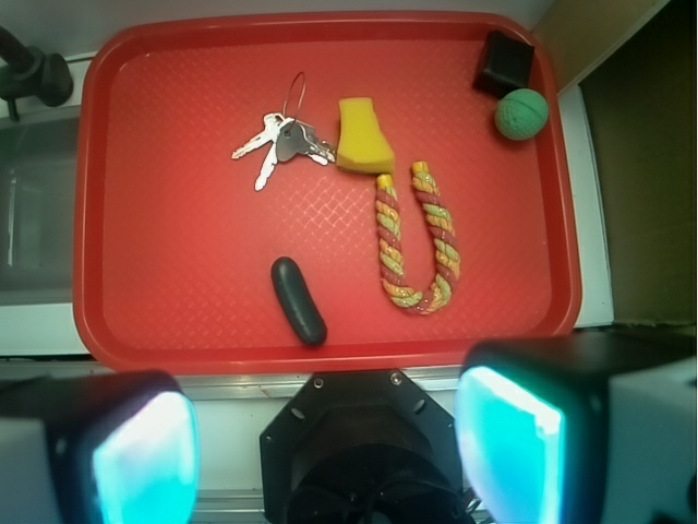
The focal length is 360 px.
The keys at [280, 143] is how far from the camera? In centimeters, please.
31.0 centimeters.
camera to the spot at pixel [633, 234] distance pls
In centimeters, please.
29.3 centimeters.
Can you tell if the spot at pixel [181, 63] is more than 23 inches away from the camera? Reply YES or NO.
NO.
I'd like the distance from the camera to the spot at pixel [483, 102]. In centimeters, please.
32.1 centimeters.
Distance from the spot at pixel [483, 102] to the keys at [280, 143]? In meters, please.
0.189 meters.
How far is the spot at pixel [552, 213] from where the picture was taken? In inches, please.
12.1 inches.
